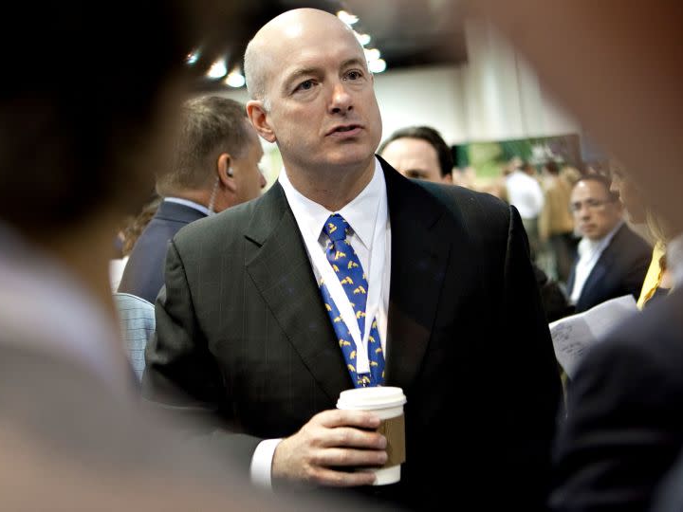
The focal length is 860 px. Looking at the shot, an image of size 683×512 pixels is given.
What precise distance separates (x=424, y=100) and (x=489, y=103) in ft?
11.0

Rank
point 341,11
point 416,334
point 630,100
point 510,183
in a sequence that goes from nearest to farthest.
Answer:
point 630,100 → point 416,334 → point 341,11 → point 510,183

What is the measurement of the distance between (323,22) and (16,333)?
1.93 metres

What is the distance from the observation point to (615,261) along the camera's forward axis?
12.5 feet

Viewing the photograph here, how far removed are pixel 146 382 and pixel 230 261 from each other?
1.23 ft

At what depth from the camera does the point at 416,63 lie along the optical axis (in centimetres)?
1462

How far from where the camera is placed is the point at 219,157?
317cm

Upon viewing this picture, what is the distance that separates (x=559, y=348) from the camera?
2.55m

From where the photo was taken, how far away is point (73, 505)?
0.44m

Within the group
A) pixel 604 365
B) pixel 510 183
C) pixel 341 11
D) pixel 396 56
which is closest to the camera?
pixel 604 365

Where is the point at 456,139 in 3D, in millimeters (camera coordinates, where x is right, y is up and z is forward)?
(1978, 1996, 14816)

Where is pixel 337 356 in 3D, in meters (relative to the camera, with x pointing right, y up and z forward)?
(-0.01, -0.23, 1.99)

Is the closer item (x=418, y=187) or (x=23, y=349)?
(x=23, y=349)

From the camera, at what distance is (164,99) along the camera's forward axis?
655mm

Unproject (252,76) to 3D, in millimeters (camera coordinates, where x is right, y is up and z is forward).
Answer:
(-254, 515, 2460)

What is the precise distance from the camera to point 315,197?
2.26 metres

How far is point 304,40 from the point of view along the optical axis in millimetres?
2280

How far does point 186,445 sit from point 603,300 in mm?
3293

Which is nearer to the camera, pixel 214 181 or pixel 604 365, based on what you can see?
pixel 604 365

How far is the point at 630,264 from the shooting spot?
359cm

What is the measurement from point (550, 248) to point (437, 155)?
2.94 m

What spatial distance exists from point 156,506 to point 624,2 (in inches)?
13.1

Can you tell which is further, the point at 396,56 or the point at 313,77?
the point at 396,56
